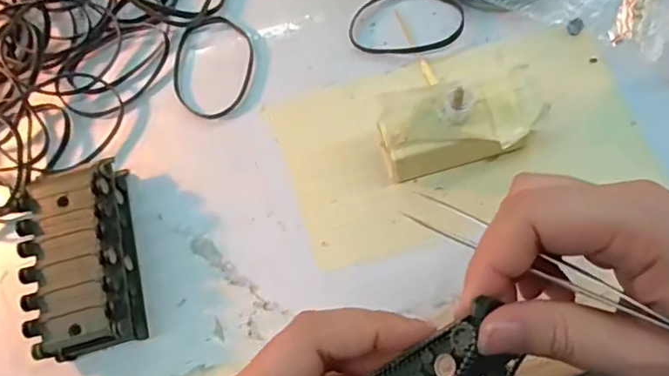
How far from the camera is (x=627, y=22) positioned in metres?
0.305

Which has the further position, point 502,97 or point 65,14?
point 65,14

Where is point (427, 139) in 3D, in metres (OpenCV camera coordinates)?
(0.047, -0.024, 0.270)

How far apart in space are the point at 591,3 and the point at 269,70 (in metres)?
0.196

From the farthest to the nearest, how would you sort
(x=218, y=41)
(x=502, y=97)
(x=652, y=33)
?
(x=218, y=41), (x=652, y=33), (x=502, y=97)

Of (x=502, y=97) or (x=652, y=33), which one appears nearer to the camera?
(x=502, y=97)

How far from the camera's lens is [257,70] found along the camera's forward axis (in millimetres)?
340

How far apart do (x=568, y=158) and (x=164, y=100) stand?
239 mm

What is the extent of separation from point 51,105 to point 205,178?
10.6cm

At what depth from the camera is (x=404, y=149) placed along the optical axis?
0.890ft

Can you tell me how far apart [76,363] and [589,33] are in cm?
33.4

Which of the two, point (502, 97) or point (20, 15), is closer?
point (502, 97)

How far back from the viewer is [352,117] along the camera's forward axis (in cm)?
32.1

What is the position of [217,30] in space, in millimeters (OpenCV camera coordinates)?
(-71, -98, 355)

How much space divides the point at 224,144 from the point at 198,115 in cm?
2.5

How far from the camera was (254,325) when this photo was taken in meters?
0.286

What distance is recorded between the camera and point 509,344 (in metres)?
0.167

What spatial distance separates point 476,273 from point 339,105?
0.571ft

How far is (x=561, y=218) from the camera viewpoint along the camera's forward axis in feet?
0.535

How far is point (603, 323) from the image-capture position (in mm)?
164

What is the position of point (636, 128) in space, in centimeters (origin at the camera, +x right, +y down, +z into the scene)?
(16.9, -3.4, 28.8)

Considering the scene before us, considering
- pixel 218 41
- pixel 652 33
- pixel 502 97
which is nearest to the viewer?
pixel 502 97

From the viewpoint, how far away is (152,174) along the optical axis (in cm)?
32.8
